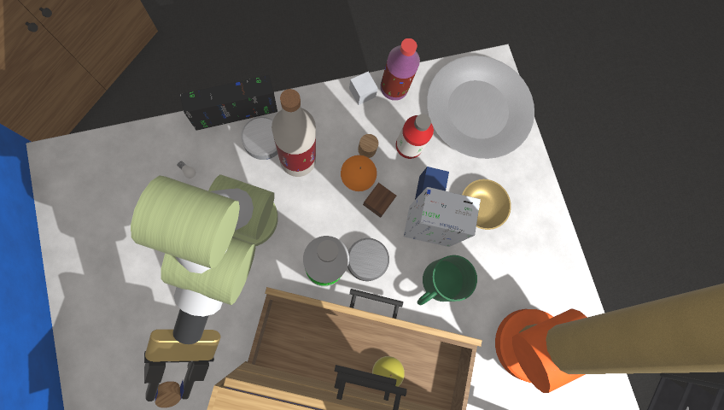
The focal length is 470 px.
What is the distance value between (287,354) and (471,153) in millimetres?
563

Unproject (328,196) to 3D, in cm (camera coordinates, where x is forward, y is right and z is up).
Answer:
(98.2, -7.1, 1.7)

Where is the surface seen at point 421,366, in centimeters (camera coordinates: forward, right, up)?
(91.8, 11.6, -31.8)

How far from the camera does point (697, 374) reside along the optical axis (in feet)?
6.097

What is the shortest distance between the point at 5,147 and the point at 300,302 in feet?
2.038

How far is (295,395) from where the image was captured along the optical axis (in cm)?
63.8

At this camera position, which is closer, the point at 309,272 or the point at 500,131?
the point at 309,272

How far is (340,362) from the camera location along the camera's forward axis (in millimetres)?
905

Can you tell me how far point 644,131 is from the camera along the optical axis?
2.066 m

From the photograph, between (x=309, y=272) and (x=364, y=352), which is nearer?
(x=309, y=272)

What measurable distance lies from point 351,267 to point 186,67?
55.50 inches

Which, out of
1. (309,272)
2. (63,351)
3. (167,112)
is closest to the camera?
(309,272)

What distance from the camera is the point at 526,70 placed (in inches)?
81.69

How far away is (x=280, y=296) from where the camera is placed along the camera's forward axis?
0.842m

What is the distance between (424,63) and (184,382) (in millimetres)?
813

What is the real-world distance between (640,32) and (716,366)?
2189 mm

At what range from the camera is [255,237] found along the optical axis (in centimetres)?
82.4

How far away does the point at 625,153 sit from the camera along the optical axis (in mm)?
2035

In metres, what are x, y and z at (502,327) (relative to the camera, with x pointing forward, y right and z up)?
(0.933, 0.280, -0.245)

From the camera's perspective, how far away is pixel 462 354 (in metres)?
0.917

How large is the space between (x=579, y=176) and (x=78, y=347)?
6.155 feet

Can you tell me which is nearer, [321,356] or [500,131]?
[321,356]

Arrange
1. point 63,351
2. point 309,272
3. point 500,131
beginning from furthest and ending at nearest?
1. point 500,131
2. point 63,351
3. point 309,272
